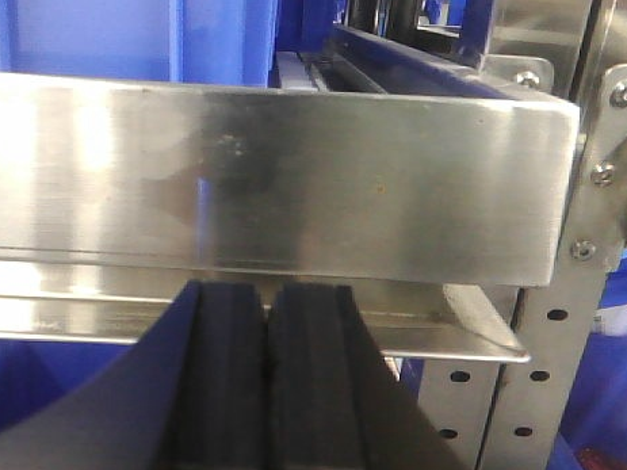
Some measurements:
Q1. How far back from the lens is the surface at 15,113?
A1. About 0.222 m

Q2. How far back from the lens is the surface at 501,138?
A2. About 0.243 m

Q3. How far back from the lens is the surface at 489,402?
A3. About 0.485 m

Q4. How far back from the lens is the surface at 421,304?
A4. About 0.285 m

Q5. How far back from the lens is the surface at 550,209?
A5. About 0.250 m

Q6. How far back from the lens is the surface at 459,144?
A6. About 0.240 m

